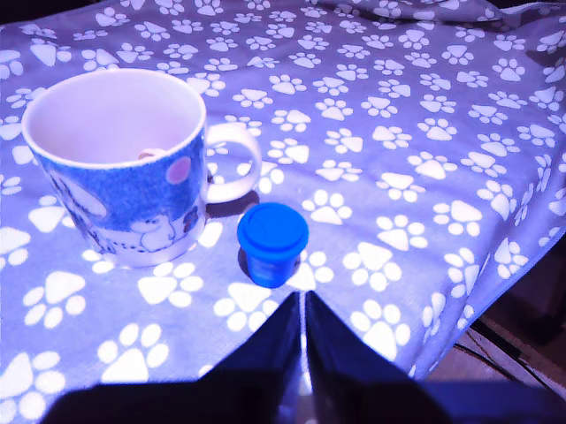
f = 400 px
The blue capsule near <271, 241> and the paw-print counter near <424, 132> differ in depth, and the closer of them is the blue capsule.
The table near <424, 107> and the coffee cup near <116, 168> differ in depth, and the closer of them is the coffee cup.
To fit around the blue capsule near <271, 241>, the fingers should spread 3.4 cm.
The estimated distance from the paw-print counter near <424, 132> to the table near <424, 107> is 4.1 cm.
